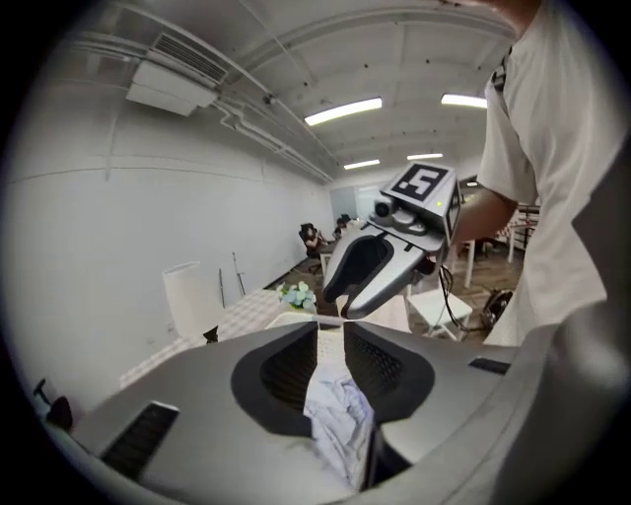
Please verify whether the lens is less than 100 cm from pixel (292, 156). Reply YES or NO.
NO
Can you tell how far pixel (432, 316) is from the camera? Give it in cm.
90 cm
Determine the distance from pixel (374, 120) to pixel (243, 134). Give it in cm.
303 cm
Work out how far pixel (396, 162) is from the camera's viewpoint. Give it in cm.
466 cm
Guess how far pixel (236, 160) is from the lens. Give it in cm.
199 cm
how far away is pixel (243, 134) from the camera in this shot
Give it in cm.
204 cm
What's the depth to pixel (412, 194)? Give it in cm.
15 cm
More than 600 cm between the camera and pixel (374, 120)? Reply YES or NO.
NO
